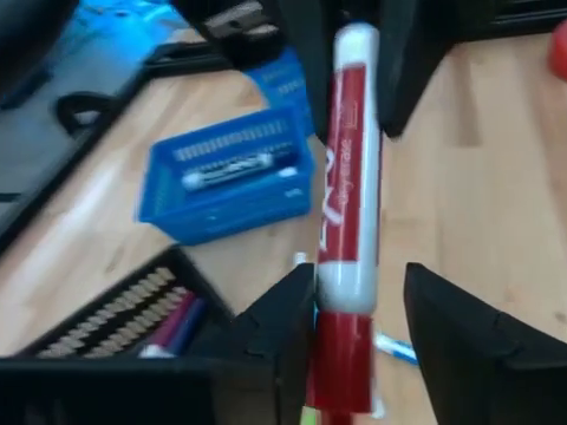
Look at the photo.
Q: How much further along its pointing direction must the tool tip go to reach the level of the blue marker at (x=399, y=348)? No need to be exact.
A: 11 cm
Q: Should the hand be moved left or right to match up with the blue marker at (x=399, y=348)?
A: right
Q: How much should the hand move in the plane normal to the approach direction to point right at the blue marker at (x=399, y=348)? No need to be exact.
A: 4 cm to the right and 11 cm down
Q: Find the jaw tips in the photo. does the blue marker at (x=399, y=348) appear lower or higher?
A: lower
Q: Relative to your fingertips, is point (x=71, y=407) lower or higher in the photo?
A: lower
